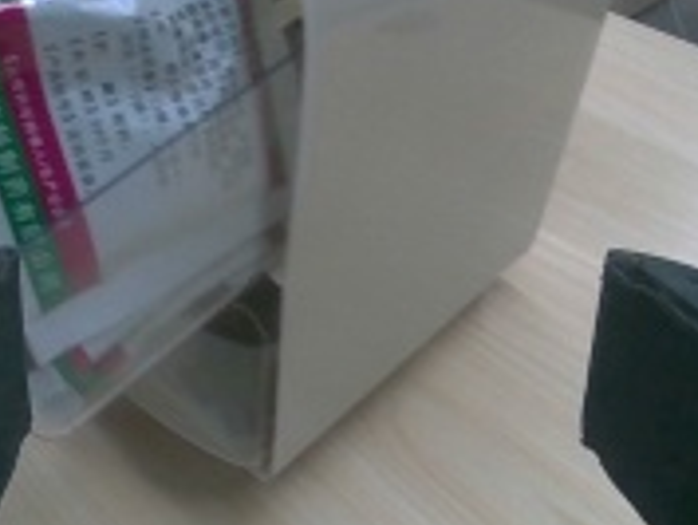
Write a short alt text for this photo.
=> A pale, open-fronted container with a packet inside stands on a table between two dark gripper fingers.
Distance from camera to point x=360, y=195: does it exceed 0.091 meters? True or false?
=> True
Determine whether the box near x=459, y=65 is positioned at a distance of less than 0.5 meters from the camera. True or false?
=> True
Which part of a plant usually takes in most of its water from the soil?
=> The roots take in most of a plant's water from the soil.
Out of point x=124, y=436 and point x=5, y=13, which is closer in?
=> Point x=5, y=13
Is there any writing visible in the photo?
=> Yes, there are printed characters on the left side of the photo.
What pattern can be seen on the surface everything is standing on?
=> It has a light wood-grain pattern.
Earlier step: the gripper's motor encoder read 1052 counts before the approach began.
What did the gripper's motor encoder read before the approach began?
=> It read 1052 counts.
point x=550, y=5 or point x=443, y=9 nearer to camera
=> Point x=443, y=9
